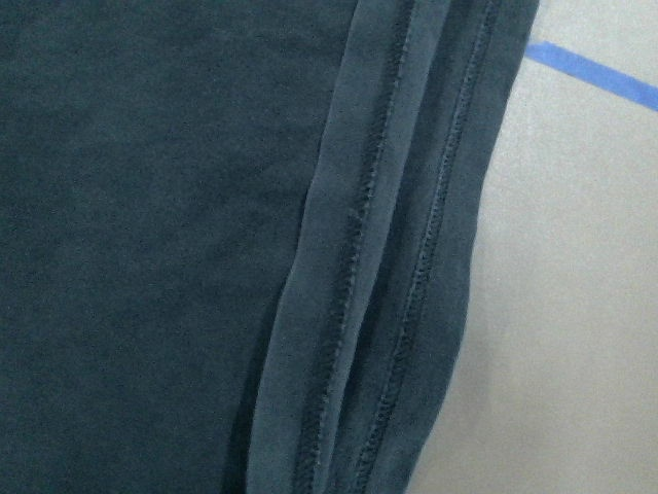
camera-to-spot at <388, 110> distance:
174mm
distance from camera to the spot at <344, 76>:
175mm
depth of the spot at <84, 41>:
168mm
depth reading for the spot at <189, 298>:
160mm
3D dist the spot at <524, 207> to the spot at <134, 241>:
145mm
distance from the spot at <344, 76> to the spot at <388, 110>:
20mm
